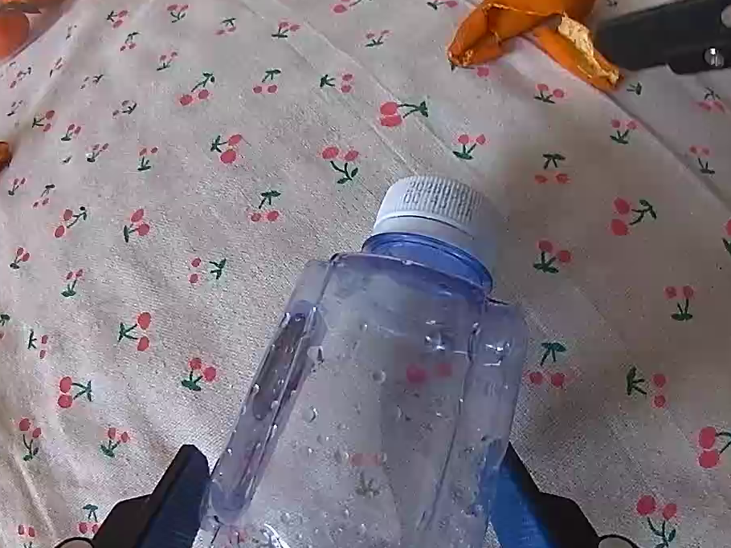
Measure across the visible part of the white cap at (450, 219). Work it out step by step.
Physical span ~ 2.8 cm
Edges: (384, 197), (498, 236)
Span in the image = sqrt((498 - 384)**2 + (236 - 197)**2) = 120 px
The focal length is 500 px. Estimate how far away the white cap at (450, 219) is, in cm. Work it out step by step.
Distance from the camera = focal length * physical span / span in the image = 500 * 2.8 / 120 = 11.7 cm
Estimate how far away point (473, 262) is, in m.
0.108
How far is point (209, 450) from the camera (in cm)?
14.6
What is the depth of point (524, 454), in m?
0.126
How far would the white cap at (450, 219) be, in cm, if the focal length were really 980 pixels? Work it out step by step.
Distance from the camera = focal length * physical span / span in the image = 980 * 2.8 / 120 = 22.9 cm
